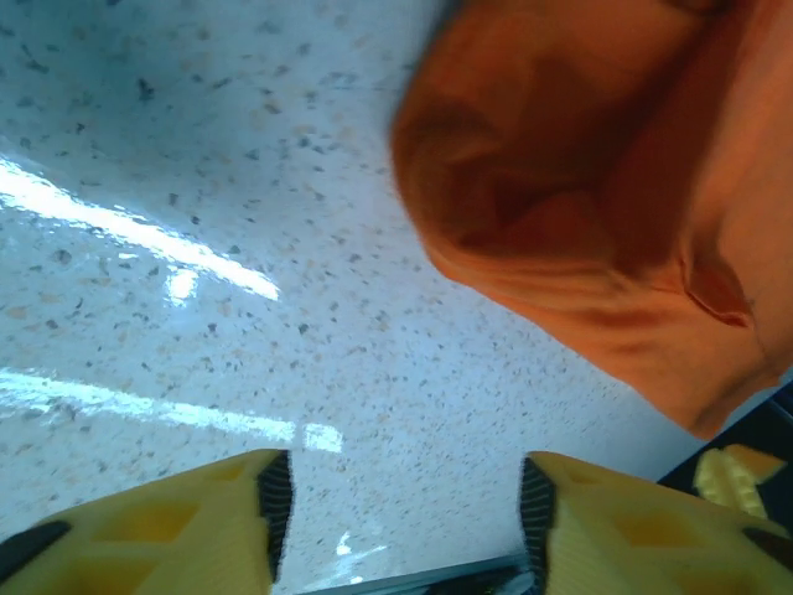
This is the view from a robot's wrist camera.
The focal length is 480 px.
[request] I'm the arm. In my wrist camera, how far is the orange t-shirt at column 595, row 186 above or below where I'm pointing? No need to be exact. Use a full sentence.
[reply] To bring the jaws onto the orange t-shirt at column 595, row 186 vertically in the wrist view, the gripper should travel 38 mm up.
[request] Determine the axial distance between the fingertips and the orange t-shirt at column 595, row 186. No need to be exact. Use a full sentence.
[reply] The fingertips would draw level with the orange t-shirt at column 595, row 186 after a forward move of 72 mm.
[request] Is the tool tip left of the orange t-shirt at column 595, row 186?
[reply] yes
